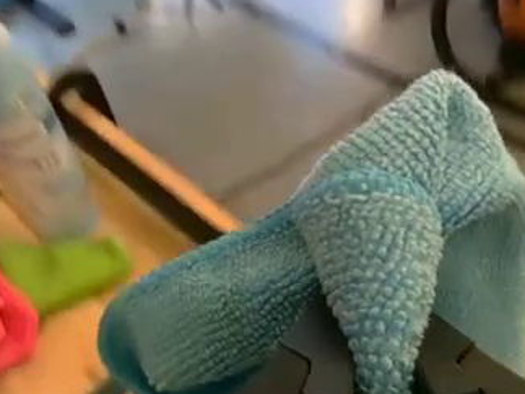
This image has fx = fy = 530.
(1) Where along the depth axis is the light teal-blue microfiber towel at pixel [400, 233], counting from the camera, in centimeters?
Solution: 8.9 centimeters
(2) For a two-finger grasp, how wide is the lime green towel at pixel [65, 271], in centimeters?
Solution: 5.9 centimeters
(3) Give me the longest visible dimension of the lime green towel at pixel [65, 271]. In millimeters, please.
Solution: 97 millimeters
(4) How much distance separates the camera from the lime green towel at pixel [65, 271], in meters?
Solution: 0.453 meters
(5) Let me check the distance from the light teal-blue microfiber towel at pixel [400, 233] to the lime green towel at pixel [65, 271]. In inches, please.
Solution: 17.1 inches
